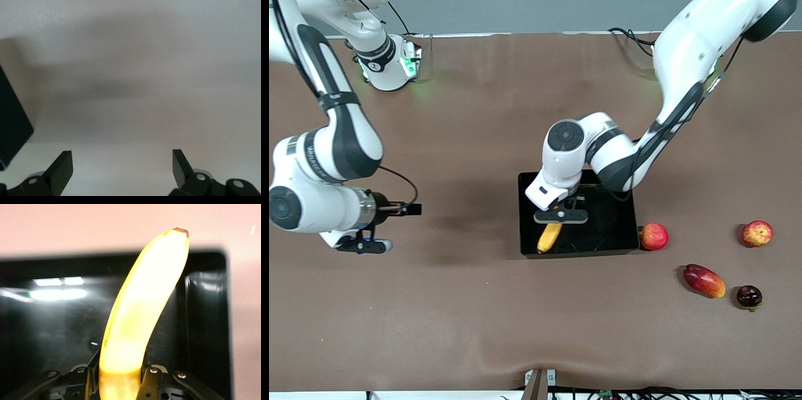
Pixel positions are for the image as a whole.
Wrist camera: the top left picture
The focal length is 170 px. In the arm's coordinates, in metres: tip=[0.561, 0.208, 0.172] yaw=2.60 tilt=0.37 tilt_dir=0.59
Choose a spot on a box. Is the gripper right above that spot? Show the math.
Box: at (5, 121)
Going straight down, the gripper lands at: (142, 82)
Offset right in the picture: about -0.266 m
Offset up in the picture: about -0.072 m
Picture right, in the arm's axes = (cos(yaw), sin(yaw)) = (cos(2.60), sin(2.60)) = (-0.857, 0.516)
Picture up, in the arm's axes = (-sin(yaw), cos(yaw)) = (-0.516, -0.857)
Move = offset right * picture right + offset up * picture up = -0.266 * (-0.857, 0.516) + (-0.072) * (-0.516, -0.857) = (0.265, -0.076) m
Goal = tip + move = (0.561, 0.208) + (0.265, -0.076) = (0.826, 0.132) m
Length of the move = sqrt(0.265^2 + (-0.076)^2) = 0.276 m
Lined up (within 0.02 m)? 0.276 >= 0.02, so no
